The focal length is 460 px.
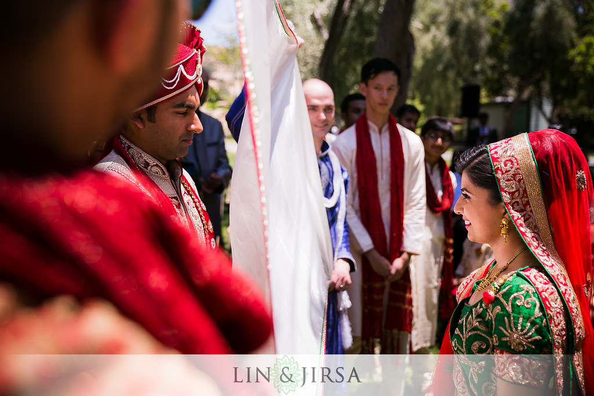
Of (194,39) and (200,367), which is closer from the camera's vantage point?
(200,367)

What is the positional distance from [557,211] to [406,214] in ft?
6.26

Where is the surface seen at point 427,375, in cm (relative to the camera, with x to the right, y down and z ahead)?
(105, 143, 368)

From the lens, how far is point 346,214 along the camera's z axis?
126 inches

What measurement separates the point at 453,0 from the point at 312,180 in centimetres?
2277

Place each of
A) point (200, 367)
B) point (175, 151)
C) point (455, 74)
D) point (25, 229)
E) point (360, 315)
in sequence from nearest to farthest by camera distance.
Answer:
point (25, 229)
point (200, 367)
point (175, 151)
point (360, 315)
point (455, 74)

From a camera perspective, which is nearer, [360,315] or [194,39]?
[194,39]

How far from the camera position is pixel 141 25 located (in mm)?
509

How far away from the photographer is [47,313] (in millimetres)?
484

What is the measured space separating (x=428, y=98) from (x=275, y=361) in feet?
79.4

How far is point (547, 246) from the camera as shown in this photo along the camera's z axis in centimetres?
163

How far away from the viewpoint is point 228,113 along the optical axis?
75.0 inches

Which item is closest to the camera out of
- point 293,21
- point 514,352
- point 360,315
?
point 514,352

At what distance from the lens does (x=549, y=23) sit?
2000 centimetres

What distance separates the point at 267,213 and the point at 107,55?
2.19 ft

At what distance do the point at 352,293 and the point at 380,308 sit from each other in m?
0.25

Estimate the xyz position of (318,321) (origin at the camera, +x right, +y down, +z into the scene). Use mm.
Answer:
(72, 410, 1521)

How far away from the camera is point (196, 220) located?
1.85m

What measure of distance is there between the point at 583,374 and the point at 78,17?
186 centimetres

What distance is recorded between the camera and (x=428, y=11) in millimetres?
20562

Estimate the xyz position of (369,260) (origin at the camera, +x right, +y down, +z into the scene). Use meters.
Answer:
(0.52, 0.44, 3.28)

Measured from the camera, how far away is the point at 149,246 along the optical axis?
0.56 m

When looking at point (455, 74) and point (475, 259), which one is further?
point (455, 74)
